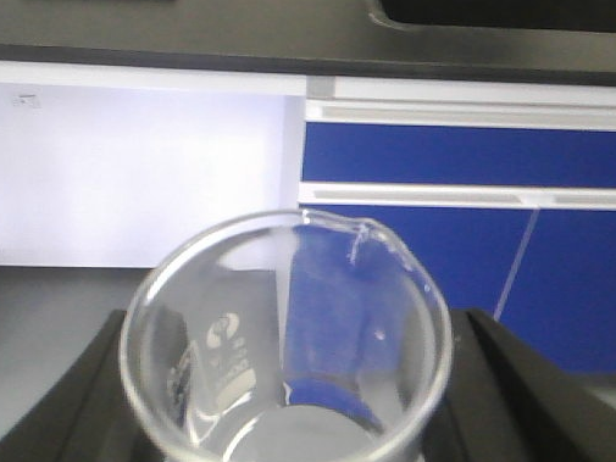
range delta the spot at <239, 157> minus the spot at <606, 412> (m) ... 1.227
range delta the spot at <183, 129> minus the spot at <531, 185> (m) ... 0.291
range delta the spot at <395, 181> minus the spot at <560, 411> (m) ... 0.854
